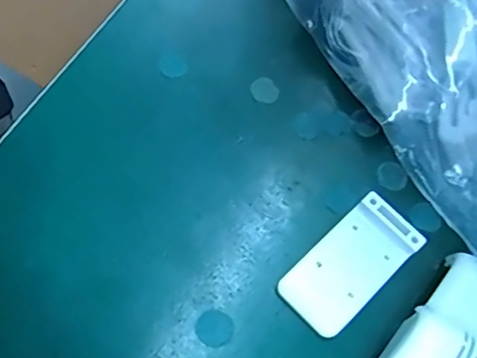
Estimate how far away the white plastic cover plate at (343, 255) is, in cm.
21.3
